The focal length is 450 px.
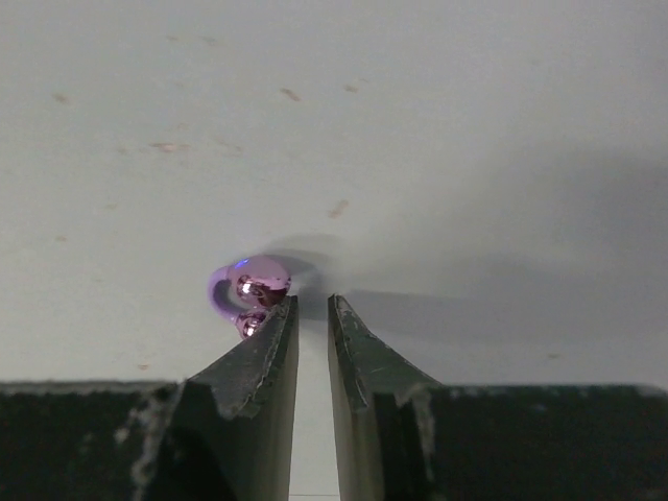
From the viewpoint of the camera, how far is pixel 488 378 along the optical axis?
17.8 cm

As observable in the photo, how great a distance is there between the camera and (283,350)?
0.317ft

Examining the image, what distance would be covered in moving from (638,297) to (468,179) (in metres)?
0.090

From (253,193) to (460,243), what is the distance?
72mm

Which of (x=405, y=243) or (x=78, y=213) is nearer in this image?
(x=78, y=213)

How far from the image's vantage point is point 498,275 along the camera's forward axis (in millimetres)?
163

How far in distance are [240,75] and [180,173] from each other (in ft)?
0.109

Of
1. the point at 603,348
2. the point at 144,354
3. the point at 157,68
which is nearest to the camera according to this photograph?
the point at 157,68

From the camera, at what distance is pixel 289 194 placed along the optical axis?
0.139 metres

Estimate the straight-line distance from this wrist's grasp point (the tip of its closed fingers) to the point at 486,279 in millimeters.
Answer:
63

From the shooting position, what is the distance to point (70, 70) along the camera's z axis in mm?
116

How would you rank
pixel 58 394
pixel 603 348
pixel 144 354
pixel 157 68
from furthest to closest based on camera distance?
1. pixel 603 348
2. pixel 144 354
3. pixel 157 68
4. pixel 58 394

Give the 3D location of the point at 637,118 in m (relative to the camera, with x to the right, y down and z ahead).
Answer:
(0.100, -0.044, 0.151)

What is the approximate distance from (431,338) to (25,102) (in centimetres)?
14.8

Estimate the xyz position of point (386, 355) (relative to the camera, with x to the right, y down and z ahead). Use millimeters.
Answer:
(11, 22, 93)

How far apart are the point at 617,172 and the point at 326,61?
107mm

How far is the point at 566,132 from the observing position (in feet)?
0.487

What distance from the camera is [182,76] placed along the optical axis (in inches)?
4.80

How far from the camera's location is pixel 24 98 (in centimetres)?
11.6

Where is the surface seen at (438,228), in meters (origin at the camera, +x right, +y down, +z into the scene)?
(0.035, -0.007, 0.152)

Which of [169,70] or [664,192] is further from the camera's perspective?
[664,192]

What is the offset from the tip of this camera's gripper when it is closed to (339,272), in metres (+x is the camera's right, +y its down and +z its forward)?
(0.009, -0.010, 0.002)

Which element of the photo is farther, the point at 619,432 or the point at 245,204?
the point at 245,204

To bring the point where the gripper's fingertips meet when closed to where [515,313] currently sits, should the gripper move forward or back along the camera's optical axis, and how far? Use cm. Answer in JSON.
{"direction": "forward", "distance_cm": 2.0}

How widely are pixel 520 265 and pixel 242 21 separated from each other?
0.121 m

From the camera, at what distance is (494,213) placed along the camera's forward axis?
154 millimetres

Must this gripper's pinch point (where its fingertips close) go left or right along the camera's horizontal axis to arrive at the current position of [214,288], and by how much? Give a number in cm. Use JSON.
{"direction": "left", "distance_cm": 3.2}
